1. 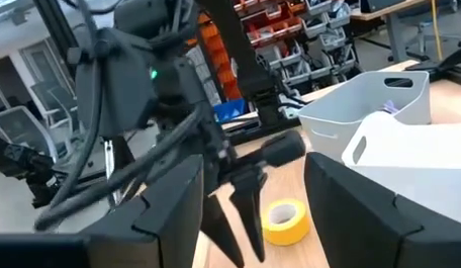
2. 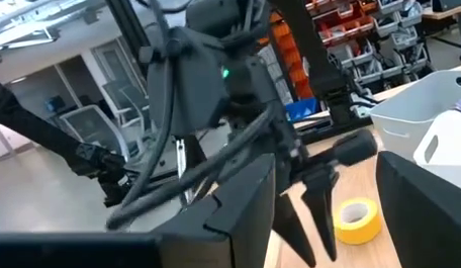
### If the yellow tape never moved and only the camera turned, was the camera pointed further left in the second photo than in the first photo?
Yes.

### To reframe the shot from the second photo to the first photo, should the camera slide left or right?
Right.

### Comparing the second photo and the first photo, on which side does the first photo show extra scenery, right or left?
Right.

